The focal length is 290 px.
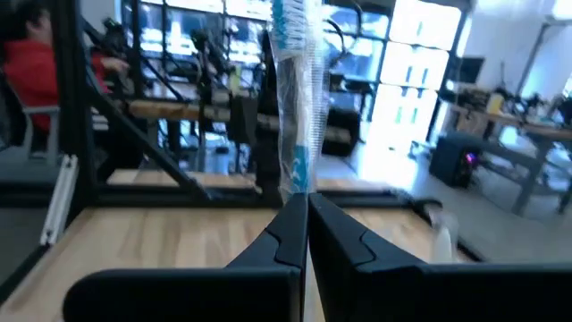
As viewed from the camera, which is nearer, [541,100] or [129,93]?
[129,93]

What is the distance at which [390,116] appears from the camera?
486.1 cm

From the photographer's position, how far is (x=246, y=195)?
0.66m

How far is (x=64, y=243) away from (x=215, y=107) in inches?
46.39

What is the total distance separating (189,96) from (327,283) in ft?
5.71

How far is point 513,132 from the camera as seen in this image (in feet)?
10.36

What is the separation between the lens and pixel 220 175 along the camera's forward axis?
74.1 centimetres

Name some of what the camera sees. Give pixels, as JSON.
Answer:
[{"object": "wrapped toothbrush", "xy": [292, 106]}]

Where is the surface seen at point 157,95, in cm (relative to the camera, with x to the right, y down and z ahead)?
(-72.4, -36.0, 166.2)

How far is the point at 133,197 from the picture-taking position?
593 millimetres

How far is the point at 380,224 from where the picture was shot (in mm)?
642

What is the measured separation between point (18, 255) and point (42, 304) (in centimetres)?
12.4

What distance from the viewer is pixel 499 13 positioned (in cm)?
401.0

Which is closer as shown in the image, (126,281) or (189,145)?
(126,281)

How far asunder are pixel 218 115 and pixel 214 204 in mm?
1002

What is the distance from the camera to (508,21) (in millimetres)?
3939

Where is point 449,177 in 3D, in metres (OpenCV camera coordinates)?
(1.806, 0.211, 3.172)

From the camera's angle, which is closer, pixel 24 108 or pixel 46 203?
pixel 46 203
